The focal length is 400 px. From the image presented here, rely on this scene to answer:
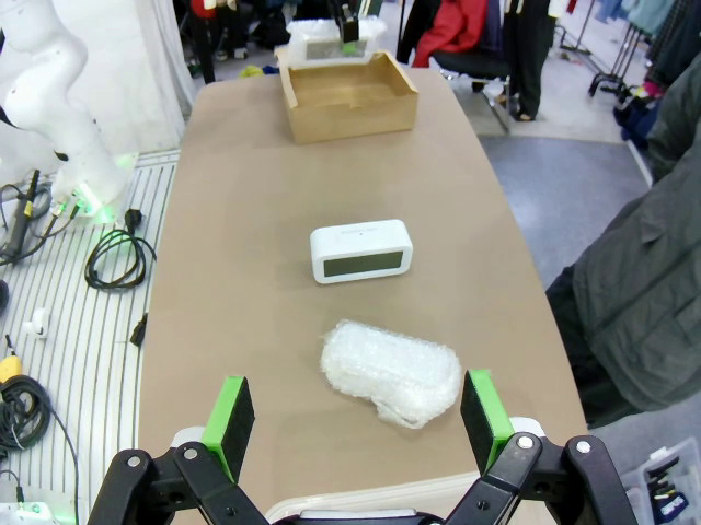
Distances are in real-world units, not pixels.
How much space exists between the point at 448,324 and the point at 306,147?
42.5 centimetres

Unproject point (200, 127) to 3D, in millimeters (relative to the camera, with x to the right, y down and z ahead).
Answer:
(-317, -303, 770)

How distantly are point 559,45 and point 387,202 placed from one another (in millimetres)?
3879

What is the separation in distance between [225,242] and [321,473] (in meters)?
0.373

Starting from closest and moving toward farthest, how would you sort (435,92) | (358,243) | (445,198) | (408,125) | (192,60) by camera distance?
(358,243) → (445,198) → (408,125) → (435,92) → (192,60)

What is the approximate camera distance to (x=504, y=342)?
52.2 centimetres

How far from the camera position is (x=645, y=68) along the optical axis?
297.4cm

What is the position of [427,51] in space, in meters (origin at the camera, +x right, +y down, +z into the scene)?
(0.437, -1.241, 2.010)

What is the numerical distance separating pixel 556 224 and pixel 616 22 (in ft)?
13.768

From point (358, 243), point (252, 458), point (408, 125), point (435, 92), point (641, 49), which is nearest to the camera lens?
point (252, 458)

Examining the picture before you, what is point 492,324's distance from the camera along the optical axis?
1.765 ft

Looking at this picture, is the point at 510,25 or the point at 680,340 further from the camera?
the point at 510,25

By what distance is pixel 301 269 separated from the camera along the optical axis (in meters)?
0.582

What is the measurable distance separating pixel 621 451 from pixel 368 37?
168.3 centimetres

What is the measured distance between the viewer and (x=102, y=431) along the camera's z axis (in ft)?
1.816

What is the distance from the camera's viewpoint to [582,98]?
2.596 meters

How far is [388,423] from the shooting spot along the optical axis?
0.463 meters

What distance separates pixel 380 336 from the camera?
17.43 inches

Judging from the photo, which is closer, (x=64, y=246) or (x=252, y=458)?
(x=252, y=458)

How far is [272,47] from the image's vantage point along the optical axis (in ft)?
8.799

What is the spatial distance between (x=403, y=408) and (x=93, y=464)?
53.6cm

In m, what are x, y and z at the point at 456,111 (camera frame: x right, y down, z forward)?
(0.233, -0.352, 0.815)

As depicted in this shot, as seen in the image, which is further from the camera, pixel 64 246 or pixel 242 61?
pixel 242 61
